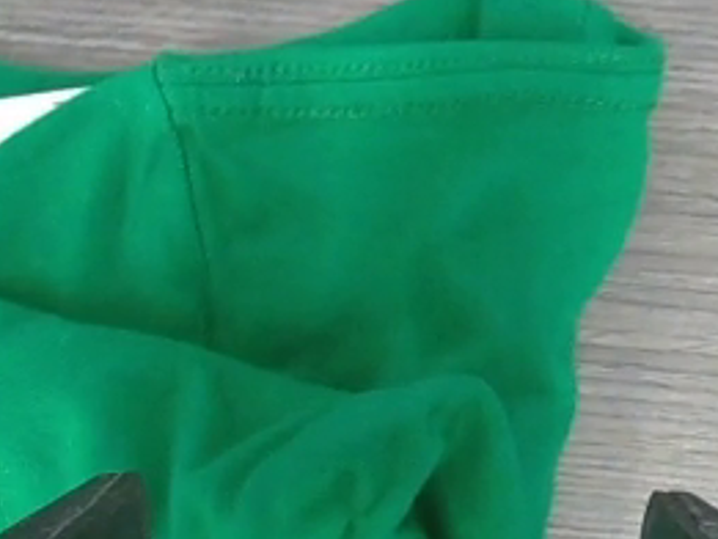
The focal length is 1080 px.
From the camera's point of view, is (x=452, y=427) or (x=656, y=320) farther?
(x=656, y=320)

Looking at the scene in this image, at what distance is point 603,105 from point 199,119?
0.247ft

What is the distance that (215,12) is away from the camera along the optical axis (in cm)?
23.0

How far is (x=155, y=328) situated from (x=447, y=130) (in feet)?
0.221

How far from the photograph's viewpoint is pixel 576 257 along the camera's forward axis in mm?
202

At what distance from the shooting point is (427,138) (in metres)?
0.204

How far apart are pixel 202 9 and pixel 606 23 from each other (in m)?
0.083

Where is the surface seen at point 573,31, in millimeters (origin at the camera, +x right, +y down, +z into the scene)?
(41, -44, 207)

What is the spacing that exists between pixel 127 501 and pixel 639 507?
12.2 cm

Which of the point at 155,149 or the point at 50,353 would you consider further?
the point at 155,149

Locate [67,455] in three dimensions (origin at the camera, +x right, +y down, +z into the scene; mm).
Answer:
(-48, 31, 179)

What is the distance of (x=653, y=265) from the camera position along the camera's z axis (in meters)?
0.220

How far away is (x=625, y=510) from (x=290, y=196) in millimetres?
95

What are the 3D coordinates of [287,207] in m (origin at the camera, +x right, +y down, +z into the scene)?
(-0.014, -0.012, 0.210)

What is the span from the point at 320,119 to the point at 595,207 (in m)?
0.054

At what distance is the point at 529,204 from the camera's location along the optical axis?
0.201 meters

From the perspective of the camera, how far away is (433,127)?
204mm

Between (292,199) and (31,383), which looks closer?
(31,383)

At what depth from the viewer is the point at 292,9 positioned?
0.229 m

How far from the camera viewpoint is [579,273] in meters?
0.203

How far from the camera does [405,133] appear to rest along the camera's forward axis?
20.5 cm
